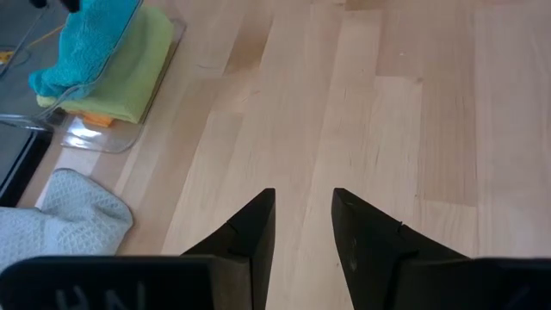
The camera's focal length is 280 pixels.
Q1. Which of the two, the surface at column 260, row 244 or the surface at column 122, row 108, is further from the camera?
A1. The surface at column 122, row 108

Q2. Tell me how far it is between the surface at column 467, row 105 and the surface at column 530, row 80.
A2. 6.1cm

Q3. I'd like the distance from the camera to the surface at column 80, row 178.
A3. 33.4cm

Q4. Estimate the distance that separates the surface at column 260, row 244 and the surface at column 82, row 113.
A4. 40.1cm

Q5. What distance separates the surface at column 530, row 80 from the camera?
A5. 25.9cm

